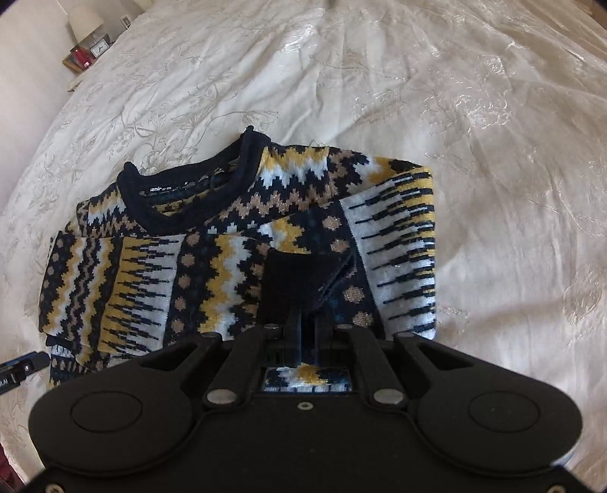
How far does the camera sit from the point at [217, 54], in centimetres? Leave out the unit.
37.1
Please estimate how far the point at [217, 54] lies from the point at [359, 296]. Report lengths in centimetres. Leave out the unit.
44.4
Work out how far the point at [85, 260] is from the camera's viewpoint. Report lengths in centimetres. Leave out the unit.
23.8
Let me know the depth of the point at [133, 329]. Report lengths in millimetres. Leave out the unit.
193
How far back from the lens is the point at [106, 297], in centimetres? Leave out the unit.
21.4
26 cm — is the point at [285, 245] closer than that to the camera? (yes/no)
Yes
